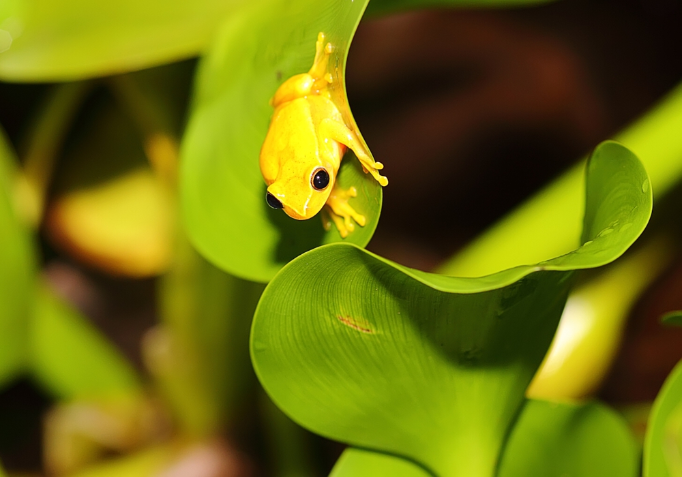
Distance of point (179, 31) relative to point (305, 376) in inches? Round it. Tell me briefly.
It comes to 3 inches.

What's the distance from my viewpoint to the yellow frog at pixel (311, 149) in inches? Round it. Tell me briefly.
5 inches from the camera.

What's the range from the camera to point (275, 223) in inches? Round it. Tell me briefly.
6 inches, roughly.

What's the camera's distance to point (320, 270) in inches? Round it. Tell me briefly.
Its depth is about 5 inches.

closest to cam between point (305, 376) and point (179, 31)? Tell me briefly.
It looks like point (305, 376) is nearer.

